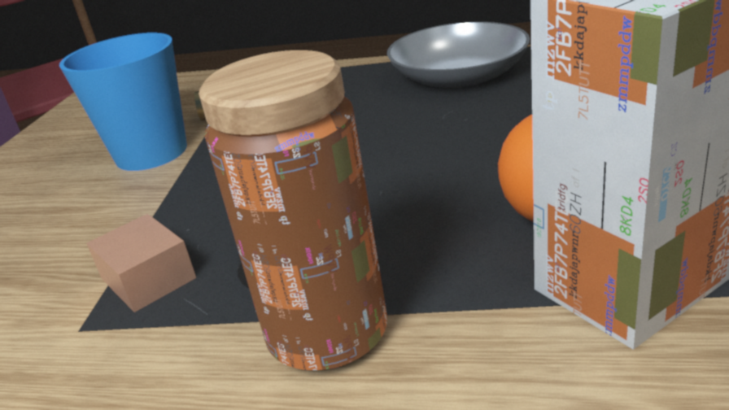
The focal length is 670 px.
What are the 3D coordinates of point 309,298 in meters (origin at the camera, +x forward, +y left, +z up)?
(0.289, 0.024, -0.041)

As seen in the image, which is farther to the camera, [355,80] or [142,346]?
[355,80]

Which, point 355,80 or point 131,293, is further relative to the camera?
point 355,80

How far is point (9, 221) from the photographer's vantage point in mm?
496

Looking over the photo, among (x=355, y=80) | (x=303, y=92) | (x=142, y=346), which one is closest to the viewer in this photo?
(x=303, y=92)

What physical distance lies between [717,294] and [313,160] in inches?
8.30

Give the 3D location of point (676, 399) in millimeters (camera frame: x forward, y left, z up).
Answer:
(276, -129, -80)

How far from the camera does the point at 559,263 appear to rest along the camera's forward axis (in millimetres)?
321

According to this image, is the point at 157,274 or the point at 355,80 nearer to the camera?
the point at 157,274

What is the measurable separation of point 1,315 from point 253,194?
227 millimetres

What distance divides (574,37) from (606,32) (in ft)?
0.05

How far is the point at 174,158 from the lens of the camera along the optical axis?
1.797 feet

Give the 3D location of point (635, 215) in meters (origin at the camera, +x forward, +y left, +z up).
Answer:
(0.268, -0.109, -0.004)

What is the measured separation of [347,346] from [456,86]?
327 mm

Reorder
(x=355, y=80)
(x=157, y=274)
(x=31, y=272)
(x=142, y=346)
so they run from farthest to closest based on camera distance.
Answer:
(x=355, y=80)
(x=31, y=272)
(x=157, y=274)
(x=142, y=346)

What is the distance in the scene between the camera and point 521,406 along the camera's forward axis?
11.19 inches

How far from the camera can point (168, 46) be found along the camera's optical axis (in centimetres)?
51.1

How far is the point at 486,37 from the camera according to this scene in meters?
0.64

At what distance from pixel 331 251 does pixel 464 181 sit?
193mm

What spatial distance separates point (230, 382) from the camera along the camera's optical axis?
32.1 centimetres

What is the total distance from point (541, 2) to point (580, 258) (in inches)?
4.58

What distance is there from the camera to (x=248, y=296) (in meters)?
0.38

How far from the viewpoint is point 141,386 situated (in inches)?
12.89
